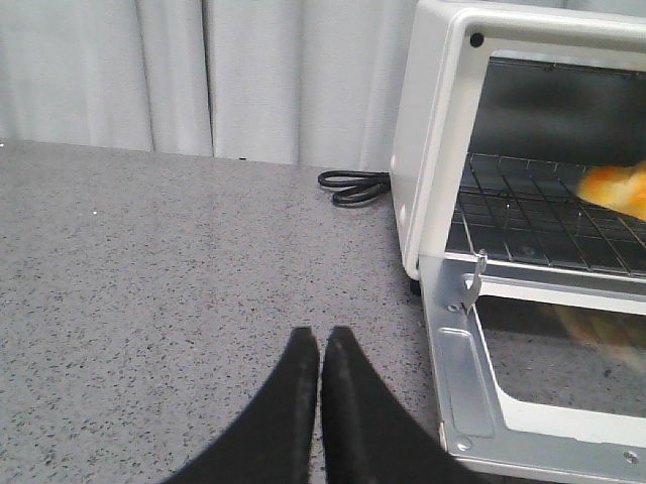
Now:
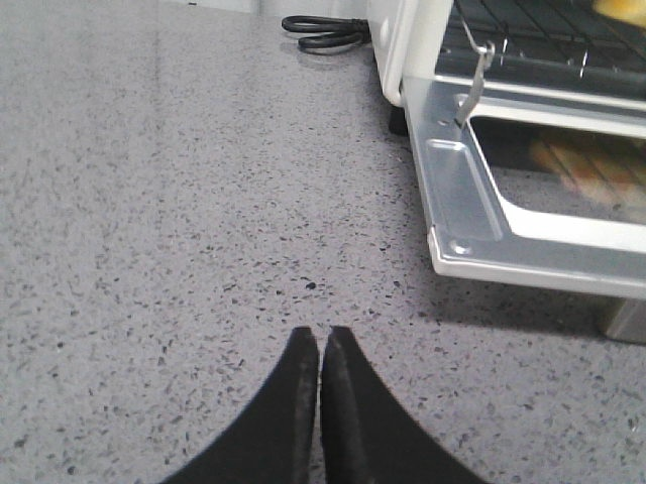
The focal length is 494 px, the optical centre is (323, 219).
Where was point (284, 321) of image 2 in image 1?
out of view
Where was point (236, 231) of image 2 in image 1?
hidden
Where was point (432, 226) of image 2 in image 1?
[441, 421]
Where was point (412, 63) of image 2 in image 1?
[426, 244]
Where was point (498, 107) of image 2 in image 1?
[499, 285]
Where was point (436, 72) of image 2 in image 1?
[446, 249]
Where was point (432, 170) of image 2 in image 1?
[443, 360]
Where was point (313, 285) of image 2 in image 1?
hidden
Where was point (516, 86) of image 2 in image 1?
[515, 261]
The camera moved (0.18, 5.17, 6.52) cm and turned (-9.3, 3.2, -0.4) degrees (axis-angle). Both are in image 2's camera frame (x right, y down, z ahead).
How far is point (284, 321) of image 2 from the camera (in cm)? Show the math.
Match in image 1: out of view, so can't triangulate
Depth ≈ 17.9 cm
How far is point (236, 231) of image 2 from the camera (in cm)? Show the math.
Match in image 1: hidden, so can't triangulate
Depth ≈ 21.9 cm
